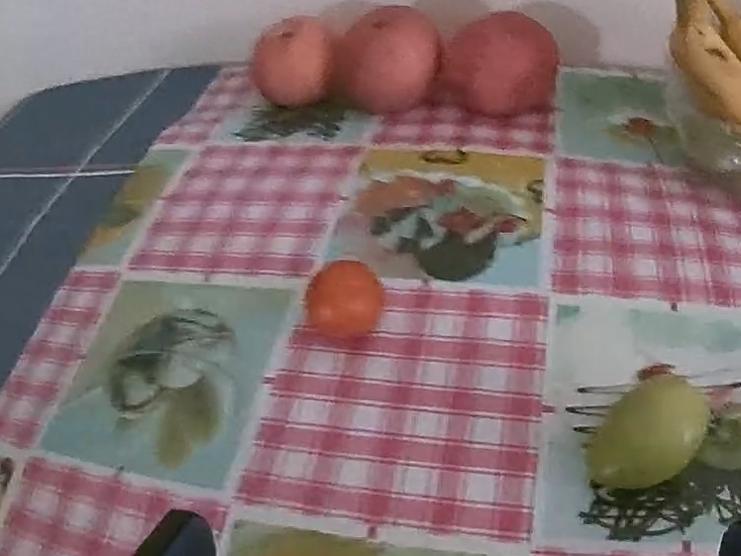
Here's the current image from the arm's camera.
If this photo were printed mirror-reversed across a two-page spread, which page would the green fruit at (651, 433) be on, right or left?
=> left
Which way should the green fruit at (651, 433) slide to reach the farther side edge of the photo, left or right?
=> left
